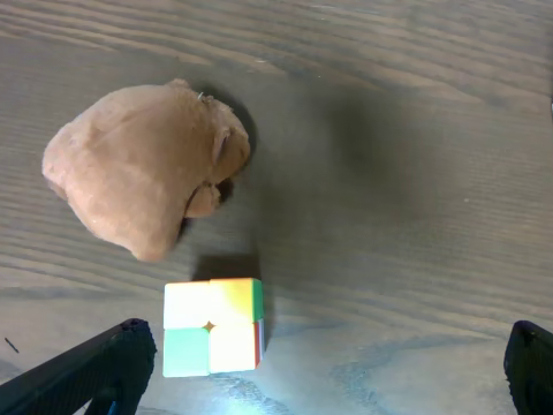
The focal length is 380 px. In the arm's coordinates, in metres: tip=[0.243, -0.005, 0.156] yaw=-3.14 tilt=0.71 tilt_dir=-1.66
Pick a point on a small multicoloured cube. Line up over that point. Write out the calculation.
Small multicoloured cube: pixel (212, 326)
Spot straight below the gripper: (304, 316)
Offset right in the image ≈ -0.052 m
Offset up in the image ≈ -0.005 m
Image right, in the arm's axes = (cos(yaw), sin(yaw)) = (cos(-3.14), sin(-3.14)) = (-1.000, -0.002)
Image up, in the arm's axes = (-sin(yaw), cos(yaw)) = (0.002, -1.000)
Move = offset right × image right + offset up × image up = -0.052 × (-1.000, -0.002) + (-0.005) × (0.002, -1.000) = (0.052, 0.005) m
Goal = tip + move = (0.243, -0.005) + (0.052, 0.005) = (0.295, 0.000) m
Length of the move = √(0.052² + 0.005²) = 0.052 m
Lined up already (within 0.02 m)? 0.052 ≥ 0.02, so no
